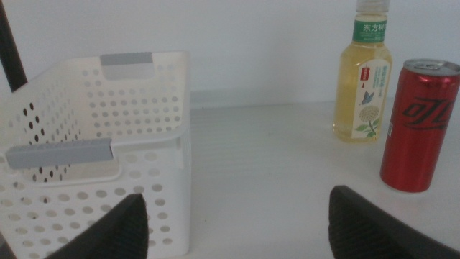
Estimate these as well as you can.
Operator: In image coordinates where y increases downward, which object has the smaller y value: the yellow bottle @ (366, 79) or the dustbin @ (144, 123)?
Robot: the yellow bottle
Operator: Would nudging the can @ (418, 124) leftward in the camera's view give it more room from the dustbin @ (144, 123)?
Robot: no
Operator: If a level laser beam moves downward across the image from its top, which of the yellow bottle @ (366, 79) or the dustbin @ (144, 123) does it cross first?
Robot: the yellow bottle
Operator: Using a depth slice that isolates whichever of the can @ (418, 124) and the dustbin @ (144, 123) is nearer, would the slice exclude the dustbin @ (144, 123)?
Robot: yes
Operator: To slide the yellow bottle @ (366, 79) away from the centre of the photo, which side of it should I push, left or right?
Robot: left
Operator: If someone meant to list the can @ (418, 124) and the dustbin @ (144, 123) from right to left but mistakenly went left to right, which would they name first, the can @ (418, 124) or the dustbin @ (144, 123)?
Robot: the dustbin
